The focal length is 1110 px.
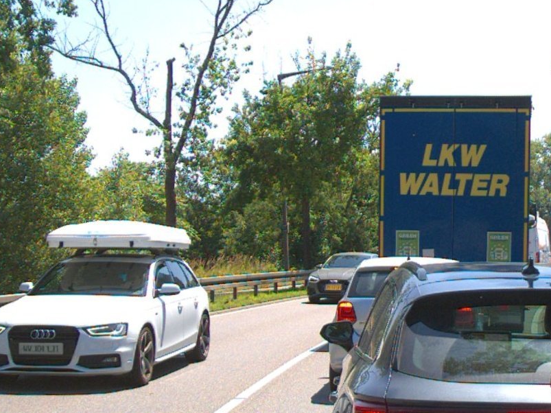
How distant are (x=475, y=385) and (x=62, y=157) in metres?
26.4

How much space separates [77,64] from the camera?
26.5m

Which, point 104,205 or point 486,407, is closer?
point 486,407

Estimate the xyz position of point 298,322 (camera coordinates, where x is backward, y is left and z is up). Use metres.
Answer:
(-22.92, -0.48, -2.29)

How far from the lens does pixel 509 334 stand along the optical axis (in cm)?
413

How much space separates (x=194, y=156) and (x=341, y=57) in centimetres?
1271

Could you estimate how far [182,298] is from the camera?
47.0 ft

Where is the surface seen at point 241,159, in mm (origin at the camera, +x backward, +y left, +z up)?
(-39691, 1200, 1582)

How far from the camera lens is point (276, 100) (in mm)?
38210

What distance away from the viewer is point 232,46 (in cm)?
2917

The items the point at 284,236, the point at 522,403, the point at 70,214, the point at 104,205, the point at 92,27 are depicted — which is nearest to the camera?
the point at 522,403

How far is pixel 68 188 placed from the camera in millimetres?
30273

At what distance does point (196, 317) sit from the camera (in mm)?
14888

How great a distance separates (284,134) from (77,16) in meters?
20.0

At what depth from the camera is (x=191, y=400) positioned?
11.3 meters

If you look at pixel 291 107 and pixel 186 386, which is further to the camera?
pixel 291 107

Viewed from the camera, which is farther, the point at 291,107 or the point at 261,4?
the point at 291,107

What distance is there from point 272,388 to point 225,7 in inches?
691

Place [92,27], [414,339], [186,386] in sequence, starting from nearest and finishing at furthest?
[414,339] < [186,386] < [92,27]

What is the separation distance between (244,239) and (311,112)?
17.0 metres

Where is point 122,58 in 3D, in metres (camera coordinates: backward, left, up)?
(-27.19, 3.65, 3.37)

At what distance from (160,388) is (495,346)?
28.1 ft

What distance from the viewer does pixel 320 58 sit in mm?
41165
